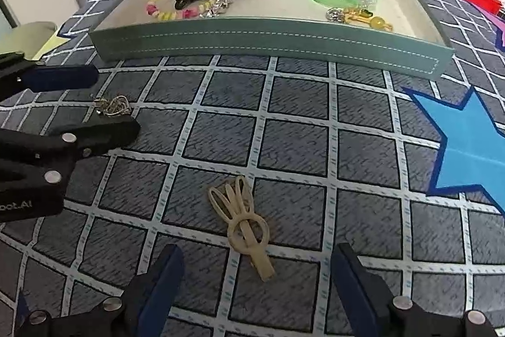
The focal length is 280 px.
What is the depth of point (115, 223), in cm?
13.3
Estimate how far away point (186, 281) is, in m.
0.119
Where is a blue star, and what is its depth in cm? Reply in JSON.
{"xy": [476, 157], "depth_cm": 14.4}
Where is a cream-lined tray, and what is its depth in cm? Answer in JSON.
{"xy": [276, 19], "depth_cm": 15.7}
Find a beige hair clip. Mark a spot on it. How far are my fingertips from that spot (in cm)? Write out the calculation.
Where the fingertips would meet: pixel (258, 255), depth ≈ 12.9 cm
Beige hair clip: pixel (234, 208), depth ≈ 13.4 cm
Ahead = object depth - fingertip depth = 13.4 - 12.9 = 0.5 cm
Right of the fingertips ≈ -1.1 cm
Down from the fingertips ≈ -2.2 cm
Total distance = √(ahead² + right² + down²) = √(0.5² + (-1.1)² + (-2.2)²) = 2.5 cm
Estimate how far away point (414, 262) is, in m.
0.118
